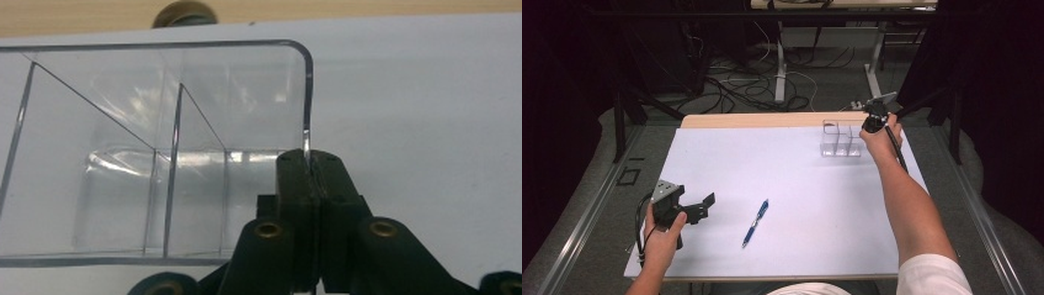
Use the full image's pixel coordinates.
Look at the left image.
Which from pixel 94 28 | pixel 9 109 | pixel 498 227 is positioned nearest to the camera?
pixel 498 227

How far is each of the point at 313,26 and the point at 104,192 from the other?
0.529 feet

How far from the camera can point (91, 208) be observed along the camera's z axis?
18.8 cm

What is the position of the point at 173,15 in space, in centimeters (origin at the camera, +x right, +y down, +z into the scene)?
(-6.3, -9.5, 24.3)

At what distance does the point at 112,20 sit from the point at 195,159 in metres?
0.137

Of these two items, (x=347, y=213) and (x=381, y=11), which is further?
(x=381, y=11)

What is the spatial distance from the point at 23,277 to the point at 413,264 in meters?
0.211

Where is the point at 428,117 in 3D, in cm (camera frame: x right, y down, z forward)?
(9.7, -1.8, 18.6)

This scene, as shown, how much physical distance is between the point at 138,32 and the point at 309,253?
0.643 ft

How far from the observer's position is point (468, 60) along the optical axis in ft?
0.627

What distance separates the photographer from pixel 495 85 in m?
0.185

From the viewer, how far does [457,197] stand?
173 millimetres

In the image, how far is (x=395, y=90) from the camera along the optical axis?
0.633 feet

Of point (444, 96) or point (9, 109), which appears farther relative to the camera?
point (9, 109)

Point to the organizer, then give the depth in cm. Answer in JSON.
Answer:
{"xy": [144, 151], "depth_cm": 19.1}

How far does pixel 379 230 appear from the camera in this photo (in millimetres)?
71

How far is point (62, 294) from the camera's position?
0.181m

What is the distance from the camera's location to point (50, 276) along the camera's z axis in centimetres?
18.5
